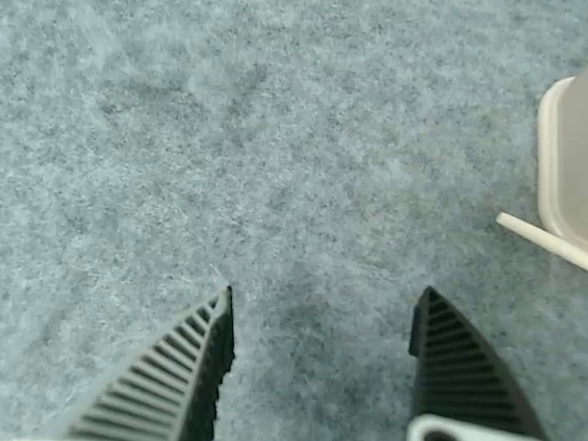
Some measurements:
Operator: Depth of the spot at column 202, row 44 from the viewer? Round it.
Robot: 16cm.
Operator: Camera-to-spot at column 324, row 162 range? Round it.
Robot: 16cm.
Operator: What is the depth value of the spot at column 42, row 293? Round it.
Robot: 14cm.
